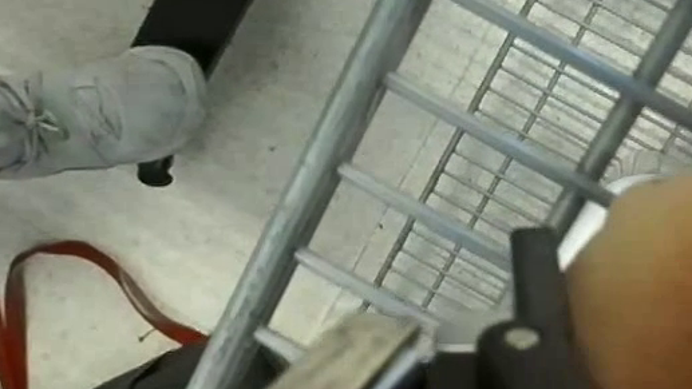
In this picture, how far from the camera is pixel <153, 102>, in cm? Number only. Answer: 84.1
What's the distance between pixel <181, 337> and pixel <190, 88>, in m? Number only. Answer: 0.286
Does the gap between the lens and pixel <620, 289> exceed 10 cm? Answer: yep
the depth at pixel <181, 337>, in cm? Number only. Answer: 100.2
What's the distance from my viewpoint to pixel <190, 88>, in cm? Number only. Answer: 83.1
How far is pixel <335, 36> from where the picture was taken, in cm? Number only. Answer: 86.5
